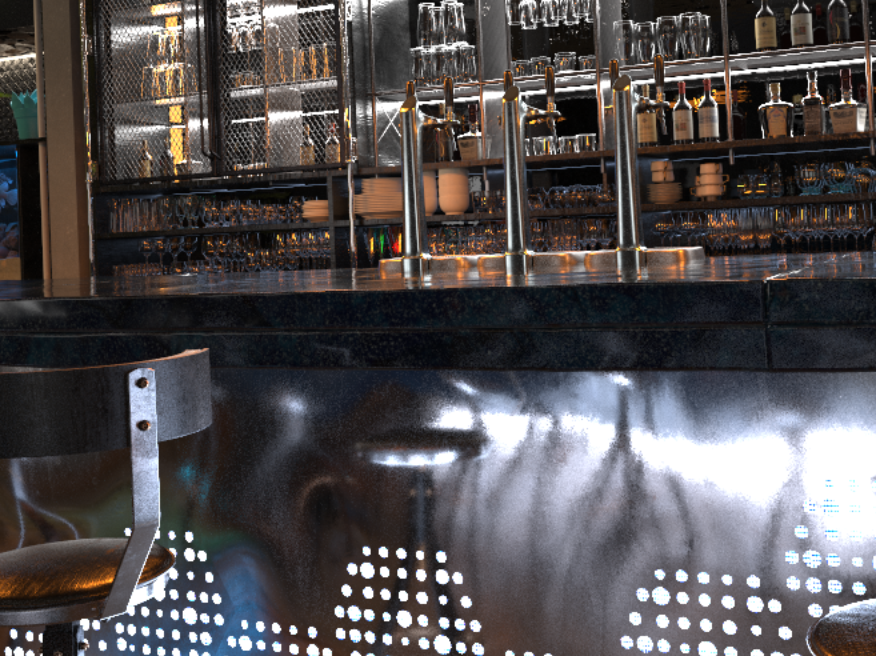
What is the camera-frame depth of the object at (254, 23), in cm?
602.4
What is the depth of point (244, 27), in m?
6.188
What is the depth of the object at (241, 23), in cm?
606.2
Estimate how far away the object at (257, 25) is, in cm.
619.3
